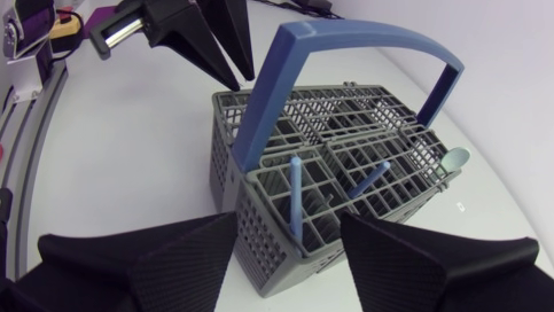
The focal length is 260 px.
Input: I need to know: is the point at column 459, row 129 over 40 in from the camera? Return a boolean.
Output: False
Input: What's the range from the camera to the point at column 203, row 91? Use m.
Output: 0.399 m
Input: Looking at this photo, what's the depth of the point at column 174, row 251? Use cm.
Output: 6.4 cm
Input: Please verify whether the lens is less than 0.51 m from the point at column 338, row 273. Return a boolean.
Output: True
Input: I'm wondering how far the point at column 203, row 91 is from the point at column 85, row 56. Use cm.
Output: 28.4 cm
